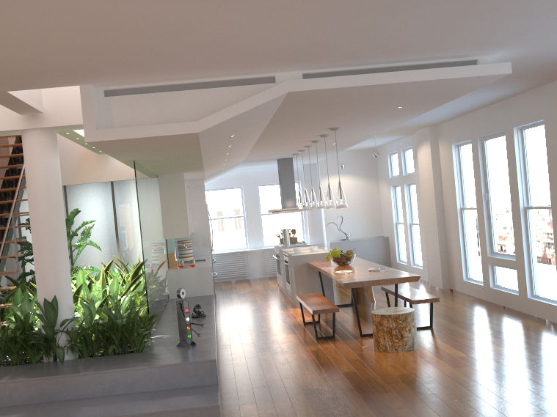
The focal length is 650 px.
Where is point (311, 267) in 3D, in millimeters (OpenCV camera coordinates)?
(516, 935, 10257)

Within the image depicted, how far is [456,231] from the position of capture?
34.3 ft

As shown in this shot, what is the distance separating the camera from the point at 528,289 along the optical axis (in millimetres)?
8265

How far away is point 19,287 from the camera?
23.6 feet

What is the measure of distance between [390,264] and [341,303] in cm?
428

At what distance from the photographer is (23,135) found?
19.9 feet

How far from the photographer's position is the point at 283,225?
15.2m

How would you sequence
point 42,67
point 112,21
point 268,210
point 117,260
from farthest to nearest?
point 268,210
point 117,260
point 42,67
point 112,21

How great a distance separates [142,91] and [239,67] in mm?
862

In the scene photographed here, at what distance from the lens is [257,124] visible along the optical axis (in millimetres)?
6520

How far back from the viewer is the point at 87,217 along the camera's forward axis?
10326mm

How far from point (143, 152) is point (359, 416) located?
309 cm

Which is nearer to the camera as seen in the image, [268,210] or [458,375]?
[458,375]

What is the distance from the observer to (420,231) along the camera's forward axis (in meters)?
12.2

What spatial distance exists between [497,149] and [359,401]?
4.88 m

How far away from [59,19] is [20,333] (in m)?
3.75

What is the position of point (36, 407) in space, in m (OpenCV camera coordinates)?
(-2.02, 1.66, 5.30)

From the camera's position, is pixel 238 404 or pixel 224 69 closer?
pixel 224 69

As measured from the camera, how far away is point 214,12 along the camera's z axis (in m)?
3.48

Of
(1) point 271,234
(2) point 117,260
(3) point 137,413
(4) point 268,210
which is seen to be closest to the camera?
(3) point 137,413

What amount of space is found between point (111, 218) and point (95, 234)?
37 centimetres

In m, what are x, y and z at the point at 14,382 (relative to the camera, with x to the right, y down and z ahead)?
(-2.24, 1.47, 5.39)

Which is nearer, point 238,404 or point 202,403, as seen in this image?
point 202,403
